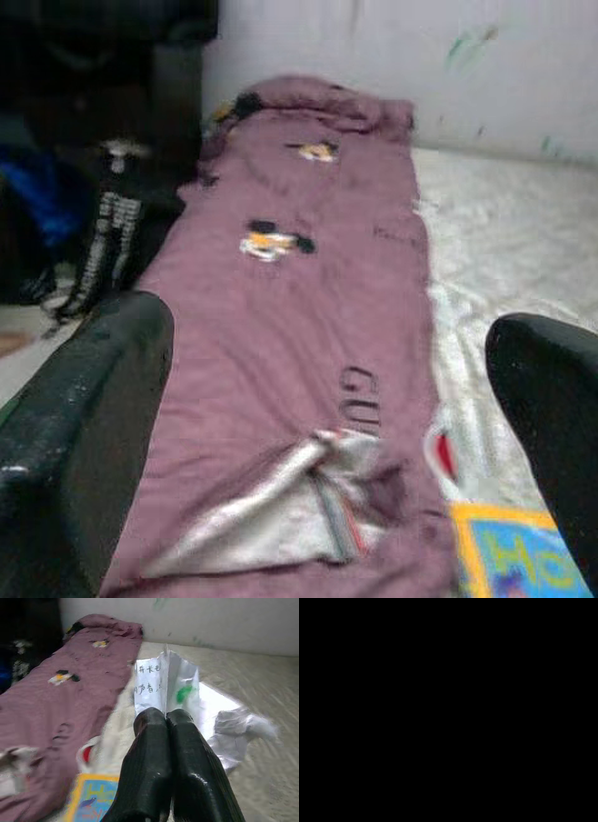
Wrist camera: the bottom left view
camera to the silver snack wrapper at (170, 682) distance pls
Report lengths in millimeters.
118 millimeters
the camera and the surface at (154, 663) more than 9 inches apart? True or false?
false
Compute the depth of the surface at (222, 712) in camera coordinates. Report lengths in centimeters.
13.0 centimeters
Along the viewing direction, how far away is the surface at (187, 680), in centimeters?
12.7 centimeters
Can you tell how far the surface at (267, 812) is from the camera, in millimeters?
447 millimeters
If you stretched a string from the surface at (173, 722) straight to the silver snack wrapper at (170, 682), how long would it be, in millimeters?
35 millimeters
